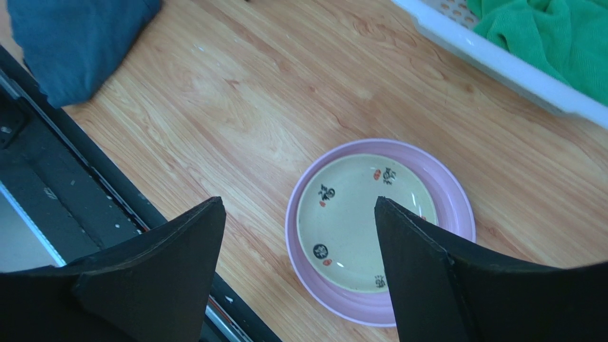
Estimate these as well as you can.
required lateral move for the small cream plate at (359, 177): right
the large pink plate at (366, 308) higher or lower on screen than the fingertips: lower
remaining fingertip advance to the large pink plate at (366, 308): 1.4 cm
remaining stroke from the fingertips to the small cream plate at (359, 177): 13.7 cm
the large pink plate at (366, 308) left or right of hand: right
